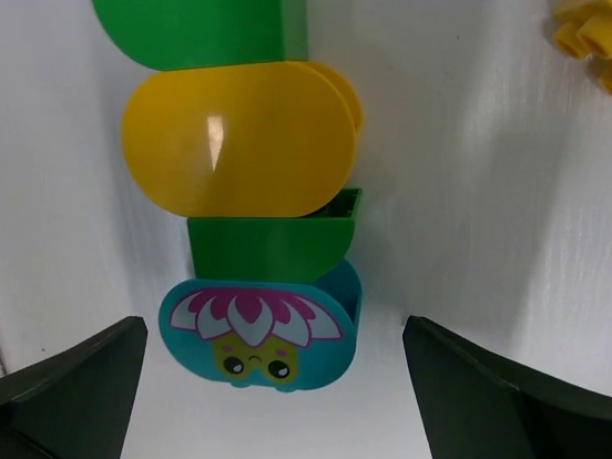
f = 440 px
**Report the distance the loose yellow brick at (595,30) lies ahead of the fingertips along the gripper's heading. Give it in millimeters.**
14 mm

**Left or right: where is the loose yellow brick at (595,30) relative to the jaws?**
Right

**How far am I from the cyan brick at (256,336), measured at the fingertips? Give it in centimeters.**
1.7 cm

